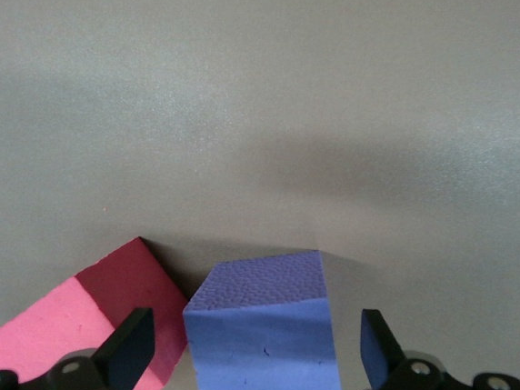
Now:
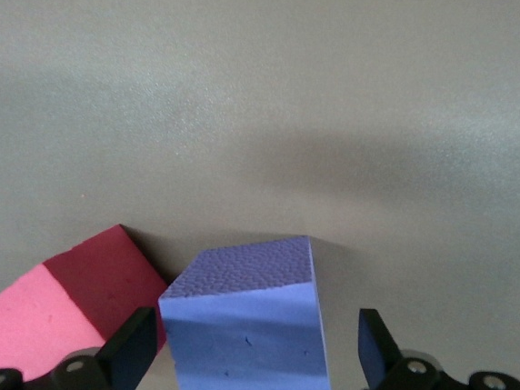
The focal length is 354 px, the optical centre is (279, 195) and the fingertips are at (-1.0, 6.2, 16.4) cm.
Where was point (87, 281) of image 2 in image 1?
[113, 293]
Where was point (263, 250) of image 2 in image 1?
[277, 264]
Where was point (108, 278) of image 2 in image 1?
[131, 290]
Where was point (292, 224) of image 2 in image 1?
[303, 236]
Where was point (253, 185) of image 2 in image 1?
[265, 197]
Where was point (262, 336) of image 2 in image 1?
[279, 348]
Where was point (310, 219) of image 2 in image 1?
[320, 232]
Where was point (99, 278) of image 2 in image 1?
[124, 290]
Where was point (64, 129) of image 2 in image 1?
[88, 146]
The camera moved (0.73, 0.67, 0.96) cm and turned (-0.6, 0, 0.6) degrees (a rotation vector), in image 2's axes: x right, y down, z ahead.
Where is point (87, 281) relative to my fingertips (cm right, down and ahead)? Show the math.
Match in image 1: (113, 293)
Lens distortion: small
Corrected for the turn = (113, 293) rotated by (0.6, 0, -0.6) degrees = (114, 291)
Disparity in x = 114 − 87 = 27 px
Pixels from centre = 114 − 279 = -165 px
Depth = (focal length × move right − pixels from centre × move ahead) ÷ disparity = (354 × 0.73 − (-165) × 0.96) ÷ 27 = (258.42 − (-158.4)) ÷ 27 = 416.82 ÷ 27 = 15.4 cm
Right of the camera = (x − centre x) × depth ÷ focal length = (87 − 279) × 15.4 ÷ 354 = -8.4 cm
Down from the camera = (y − centre y) × depth ÷ focal length = (281 − 195) × 15.4 ÷ 354 = 3.7 cm
Offset = (right, down, depth) − fingertips = (-8.4, 3.7, 15.4) − (-1.0, 6.2, 16.4) = (-7.4, -2.5, -1.0) cm
Between the fingers? no
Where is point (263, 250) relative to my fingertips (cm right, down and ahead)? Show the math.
Match in image 1: (277, 264)
Lens distortion: small
Corrected for the turn = (277, 264) rotated by (0.6, 0, -0.6) degrees = (278, 260)
Disparity in x = 278 − 263 = 15 px
Pixels from centre = 278 − 279 = -1 px
Depth = (focal length × move right − pixels from centre × move ahead) ÷ disparity = (354 × 0.73 − (-1) × 0.96) ÷ 15 = (258.42 − (-0.96)) ÷ 15 = 259.38 ÷ 15 = 17.3 cm
Right of the camera = (x − centre x) × depth ÷ focal length = (263 − 279) × 17.3 ÷ 354 = -0.8 cm
Down from the camera = (y − centre y) × depth ÷ focal length = (250 − 195) × 17.3 ÷ 354 = 2.7 cm
Offset = (right, down, depth) − fingertips = (-0.8, 2.7, 17.3) − (-1.0, 6.2, 16.4) = (0.2, -3.5, 0.9) cm
Between the fingers? no
